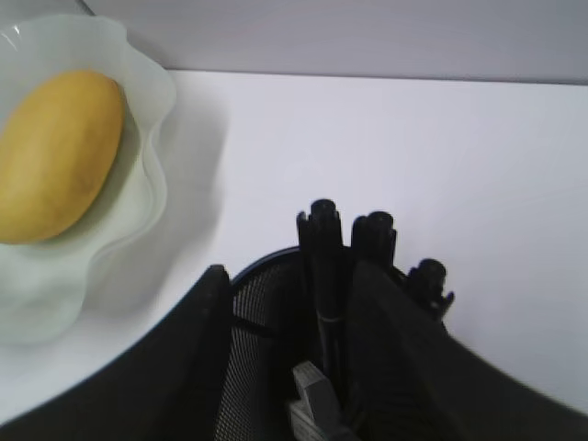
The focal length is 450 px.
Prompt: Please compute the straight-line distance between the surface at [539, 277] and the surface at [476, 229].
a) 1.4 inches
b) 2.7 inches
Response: a

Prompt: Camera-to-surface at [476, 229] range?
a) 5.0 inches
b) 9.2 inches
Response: b

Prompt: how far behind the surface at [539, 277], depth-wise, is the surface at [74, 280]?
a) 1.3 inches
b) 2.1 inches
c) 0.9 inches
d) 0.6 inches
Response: b

